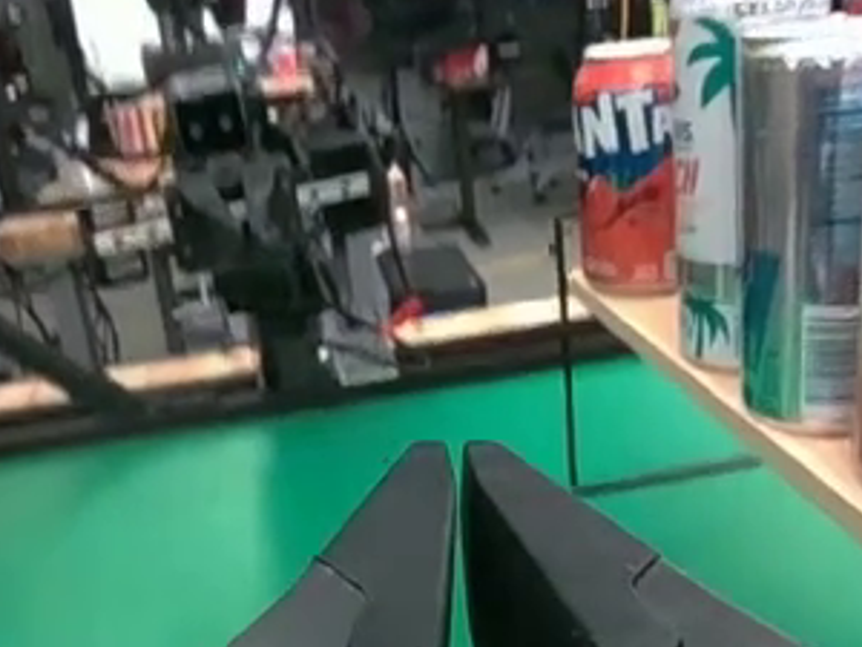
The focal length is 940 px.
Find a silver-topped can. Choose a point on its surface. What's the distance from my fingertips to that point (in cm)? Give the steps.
Where the fingertips would meet: at (474, 489), depth ~ 10.9 cm
Silver-topped can: at (820, 81), depth ~ 28.6 cm
Forward = object depth - fingertip depth = 28.6 - 10.9 = 17.7 cm
Right of the fingertips ~ 12.4 cm
Down from the fingertips ~ -9.5 cm
Distance = sqrt(forward**2 + right**2 + down**2) = sqrt(17.7**2 + 12.4**2 + (-9.5)**2) = 23.6 cm
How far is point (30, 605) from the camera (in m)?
0.593
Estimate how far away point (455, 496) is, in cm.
9.1
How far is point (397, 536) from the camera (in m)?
0.079
